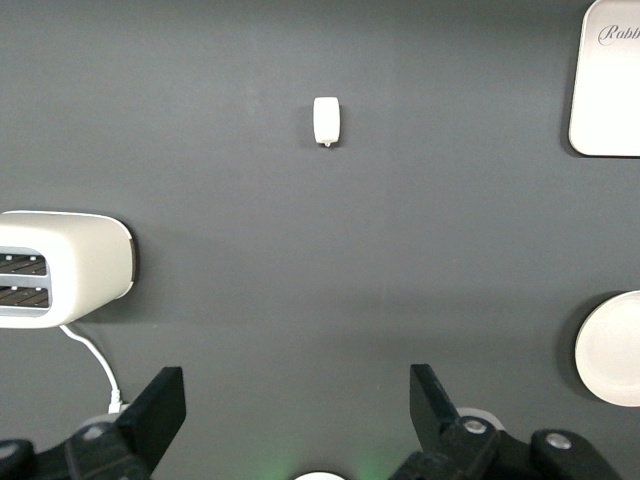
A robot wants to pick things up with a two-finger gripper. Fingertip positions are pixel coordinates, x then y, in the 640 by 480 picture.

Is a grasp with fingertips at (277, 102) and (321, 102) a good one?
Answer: No

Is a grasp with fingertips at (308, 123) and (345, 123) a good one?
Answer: Yes

